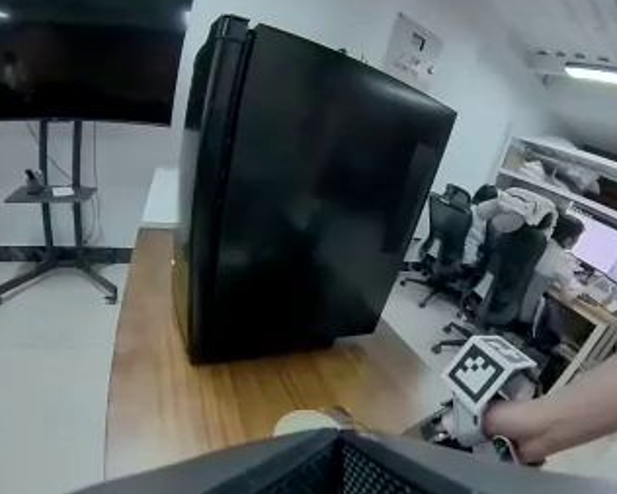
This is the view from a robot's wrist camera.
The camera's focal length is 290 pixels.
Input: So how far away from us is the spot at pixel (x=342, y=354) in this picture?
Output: Somewhere near 55.5 cm.
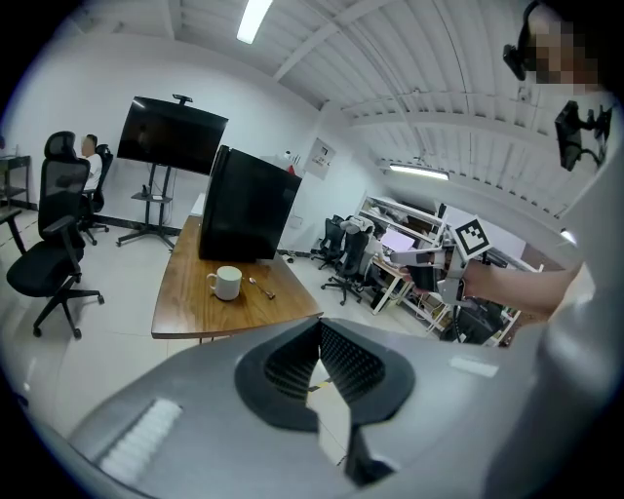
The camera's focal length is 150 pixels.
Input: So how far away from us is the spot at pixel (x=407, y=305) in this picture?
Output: Somewhere near 273.9 cm.
